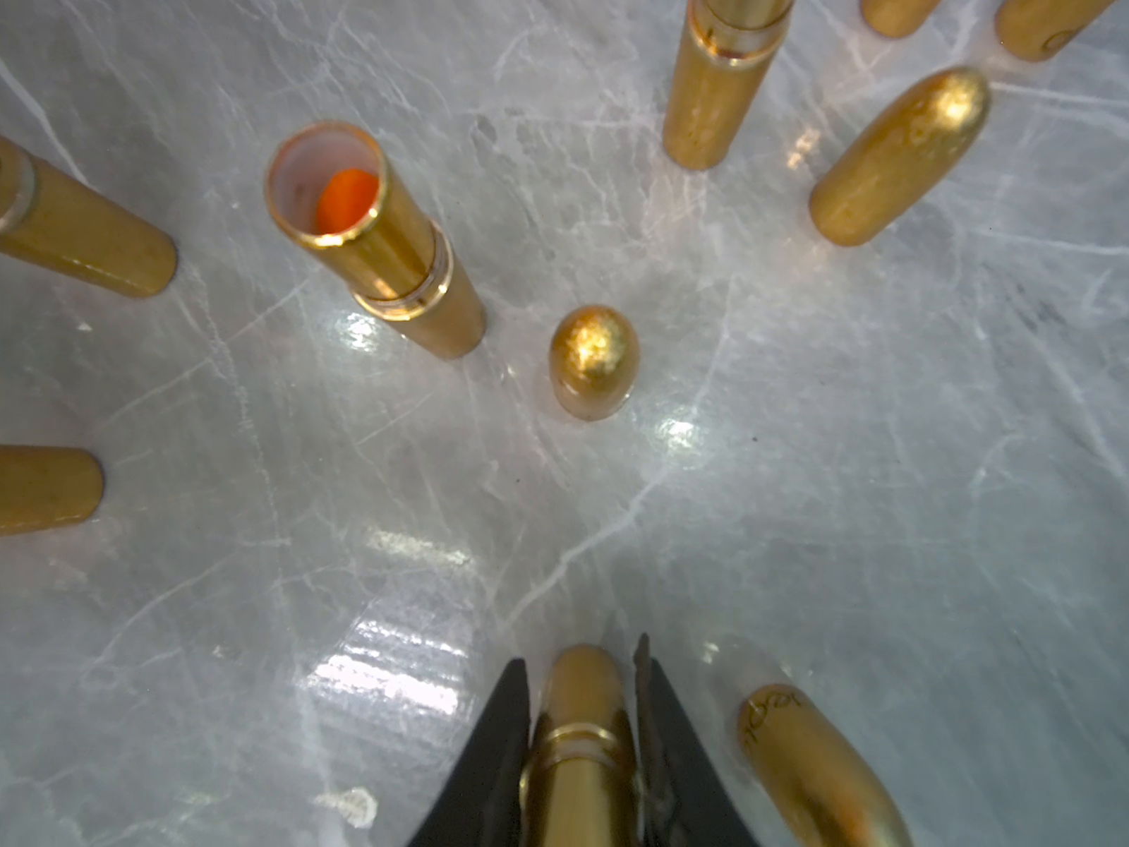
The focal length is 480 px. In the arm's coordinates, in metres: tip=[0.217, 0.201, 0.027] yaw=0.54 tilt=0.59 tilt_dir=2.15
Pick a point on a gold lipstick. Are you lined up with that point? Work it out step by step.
Gold lipstick: pixel (585, 704)
Where the gripper would land: (586, 684)
Gap right in the image ≈ 0.000 m
Gap up in the image ≈ 0.001 m
Image right, in the arm's axes = (cos(yaw), sin(yaw)) = (cos(0.54), sin(0.54)) = (0.858, 0.514)
Image up, in the arm's axes = (-sin(yaw), cos(yaw)) = (-0.514, 0.858)
Move = gap right × image right + gap up × image up = 0.000 × (0.858, 0.514) + 0.001 × (-0.514, 0.858) = (-0.001, 0.001) m
New position = tip + move = (0.217, 0.201) + (-0.001, 0.001) = (0.216, 0.202) m
Distance to move = √((-0.001)² + 0.001²) = 0.001 m
Lined up (within 0.02 m)? 0.001 < 0.02, so yes
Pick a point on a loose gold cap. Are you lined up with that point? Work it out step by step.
Loose gold cap: pixel (814, 764)
Where the gripper would land: (586, 684)
Gap right in the image ≈ 0.042 m
Gap up in the image ≈ -0.010 m
Image right, in the arm's axes = (cos(yaw), sin(yaw)) = (cos(0.54), sin(0.54)) = (0.858, 0.514)
Image up, in the arm's axes = (-sin(yaw), cos(yaw)) = (-0.514, 0.858)
Move = gap right × image right + gap up × image up = 0.042 × (0.858, 0.514) + (-0.010) × (-0.514, 0.858) = (0.041, 0.013) m
New position = tip + move = (0.217, 0.201) + (0.041, 0.013) = (0.258, 0.214) m
Distance to move = √(0.041² + 0.013²) = 0.043 m
Lined up (within 0.02 m)? 0.043 ≥ 0.02, so no
